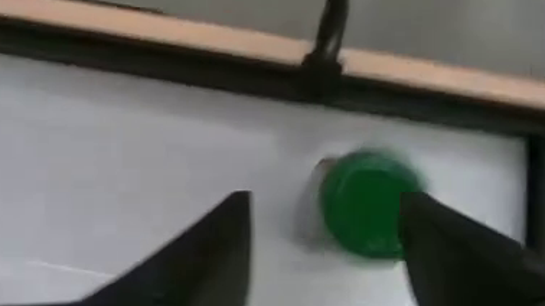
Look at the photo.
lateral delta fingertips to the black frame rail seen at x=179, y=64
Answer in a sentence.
The left/right displacement of the black frame rail seen at x=179, y=64 relative to the tool tip is 8.2 cm to the left.

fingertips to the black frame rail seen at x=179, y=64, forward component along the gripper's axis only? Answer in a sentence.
The fingertips would draw even with the black frame rail seen at x=179, y=64 after a forward move of 19.3 cm.

